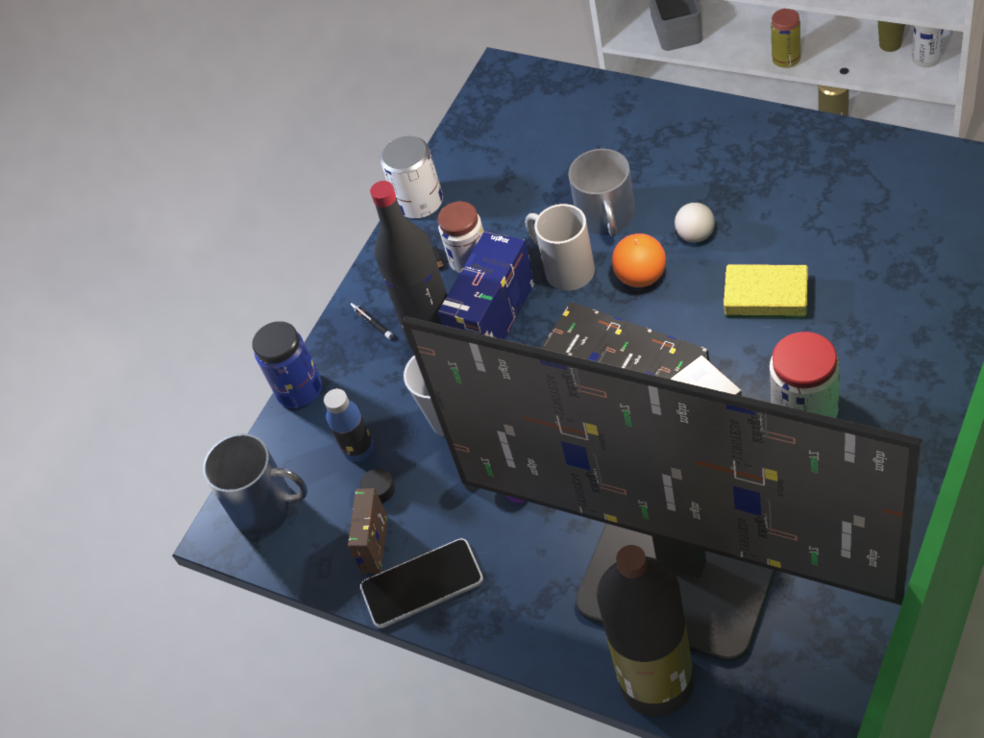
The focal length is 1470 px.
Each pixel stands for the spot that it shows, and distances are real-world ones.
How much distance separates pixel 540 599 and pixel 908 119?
1898mm

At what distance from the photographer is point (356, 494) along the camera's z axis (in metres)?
1.876

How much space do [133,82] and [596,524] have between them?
96.10 inches

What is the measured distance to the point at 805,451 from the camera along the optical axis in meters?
1.446

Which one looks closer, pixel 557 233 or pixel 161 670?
pixel 557 233

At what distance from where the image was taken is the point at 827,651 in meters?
1.723

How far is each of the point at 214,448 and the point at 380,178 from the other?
5.494 ft

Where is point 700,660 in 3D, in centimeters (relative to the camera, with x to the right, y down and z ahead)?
(24.7, 34.6, 174.5)

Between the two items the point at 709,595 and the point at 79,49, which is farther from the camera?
the point at 79,49

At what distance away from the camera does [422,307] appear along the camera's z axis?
6.567ft

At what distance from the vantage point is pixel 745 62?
10.496 feet

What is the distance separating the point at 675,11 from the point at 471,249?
144.9 cm

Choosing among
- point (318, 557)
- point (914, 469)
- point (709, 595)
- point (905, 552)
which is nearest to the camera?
point (914, 469)

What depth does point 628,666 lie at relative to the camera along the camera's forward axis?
1.613 meters

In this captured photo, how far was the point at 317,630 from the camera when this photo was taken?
2822 millimetres

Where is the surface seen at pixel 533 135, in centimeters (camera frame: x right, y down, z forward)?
(6.5, -36.3, 229.3)

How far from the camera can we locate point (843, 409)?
6.264 ft
